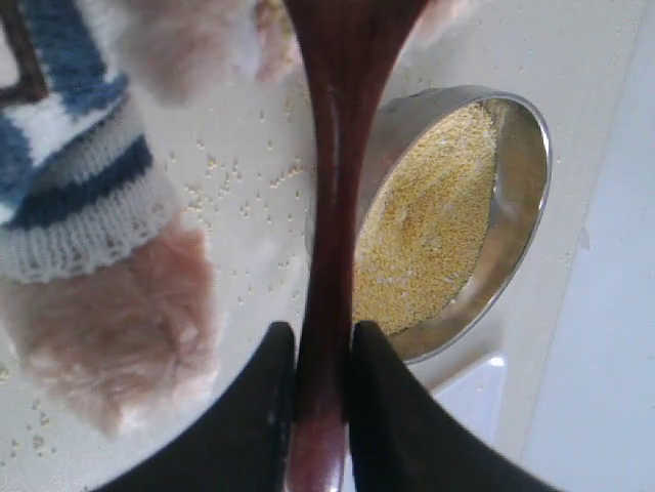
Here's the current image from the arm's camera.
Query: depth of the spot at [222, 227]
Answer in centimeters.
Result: 23.3 cm
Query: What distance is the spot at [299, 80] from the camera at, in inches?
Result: 9.0 in
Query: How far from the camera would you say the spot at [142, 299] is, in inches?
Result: 4.5 in
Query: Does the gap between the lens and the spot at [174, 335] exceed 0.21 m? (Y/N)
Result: N
